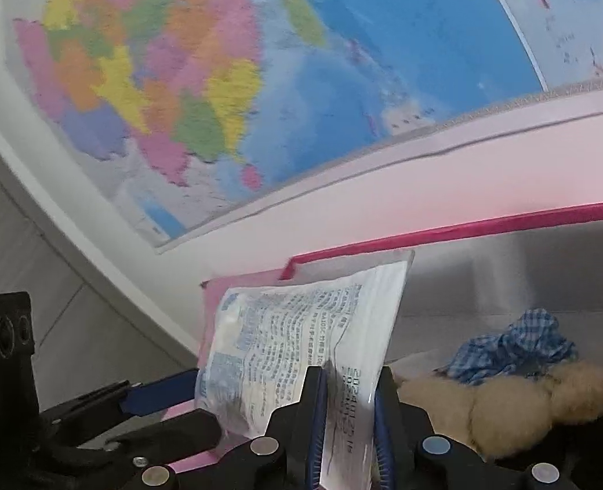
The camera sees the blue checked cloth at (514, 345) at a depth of 18cm.
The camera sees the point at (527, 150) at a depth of 17cm.
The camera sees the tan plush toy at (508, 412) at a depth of 12cm.
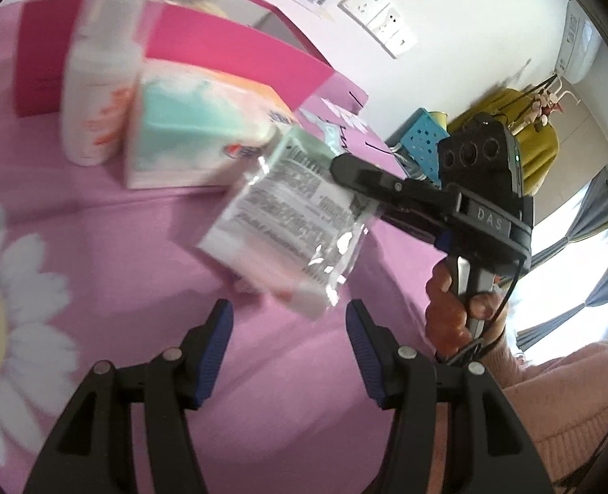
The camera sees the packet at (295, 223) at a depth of 13cm.
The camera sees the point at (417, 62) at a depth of 49cm.
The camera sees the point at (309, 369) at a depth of 15cm.
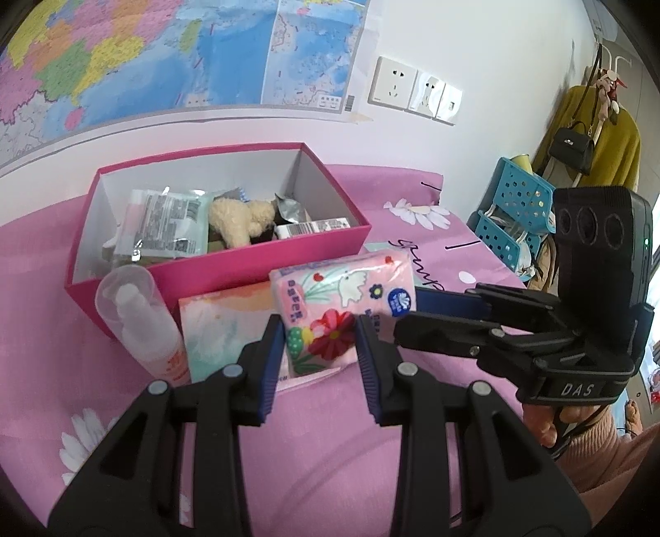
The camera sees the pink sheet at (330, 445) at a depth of 17cm.
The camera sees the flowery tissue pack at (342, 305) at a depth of 12cm.
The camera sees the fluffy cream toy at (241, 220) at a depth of 23cm.
